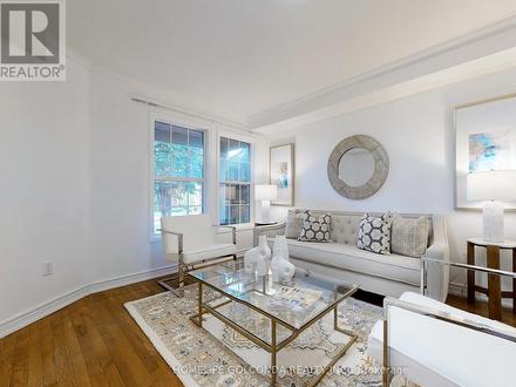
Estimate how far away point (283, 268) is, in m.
1.891
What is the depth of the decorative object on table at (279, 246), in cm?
200.4
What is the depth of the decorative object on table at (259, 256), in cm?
203.1
